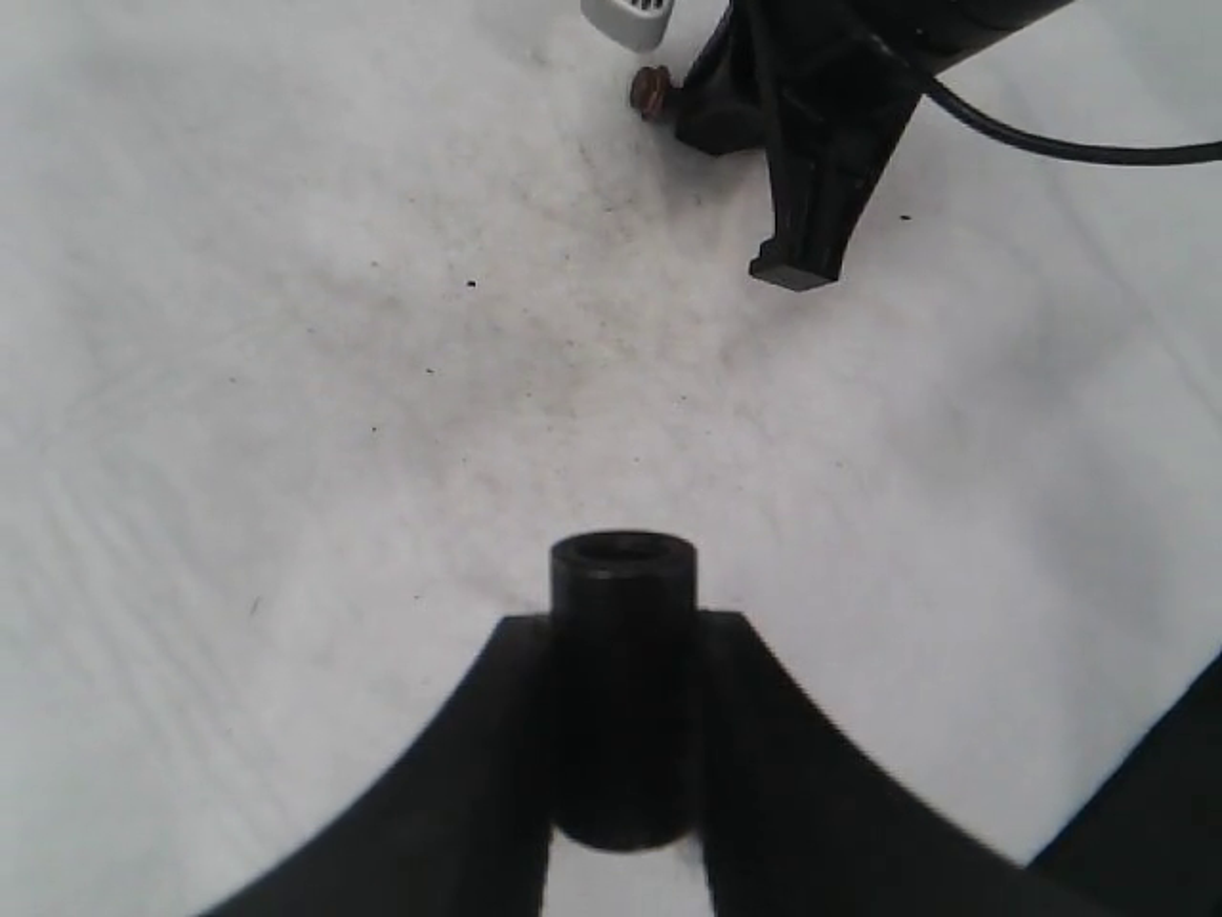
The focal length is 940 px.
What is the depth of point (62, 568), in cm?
26.8
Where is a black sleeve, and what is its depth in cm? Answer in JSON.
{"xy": [625, 709], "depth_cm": 10.5}
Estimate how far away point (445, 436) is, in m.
0.31
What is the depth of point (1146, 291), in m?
0.41
